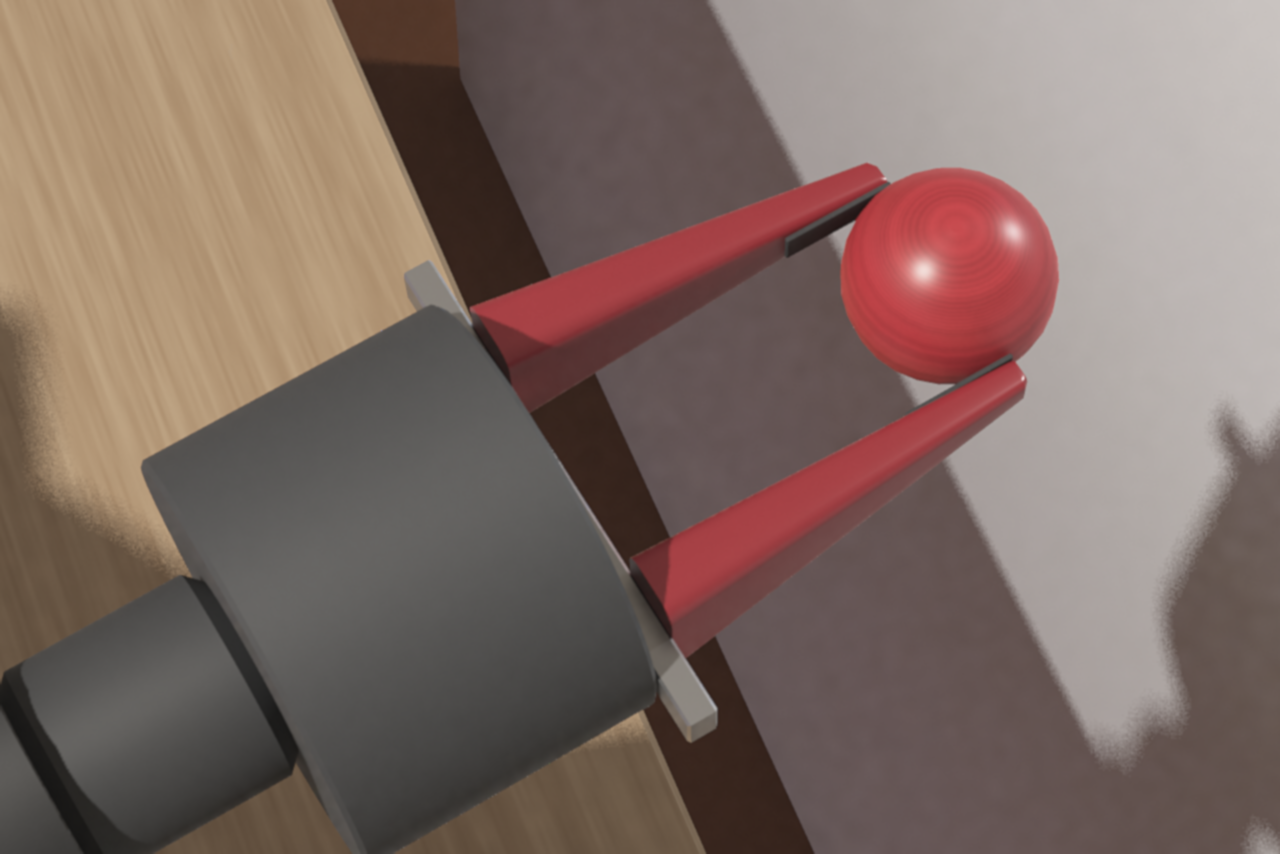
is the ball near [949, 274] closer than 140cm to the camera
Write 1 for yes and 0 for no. 1
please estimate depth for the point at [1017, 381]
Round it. I'd estimate 58cm.
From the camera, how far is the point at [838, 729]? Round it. 161cm from the camera.
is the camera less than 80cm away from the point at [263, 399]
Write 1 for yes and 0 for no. 1
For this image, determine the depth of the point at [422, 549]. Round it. About 53cm.
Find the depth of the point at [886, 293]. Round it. Close to 57cm.
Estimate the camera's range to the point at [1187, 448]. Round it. Depth: 102cm.
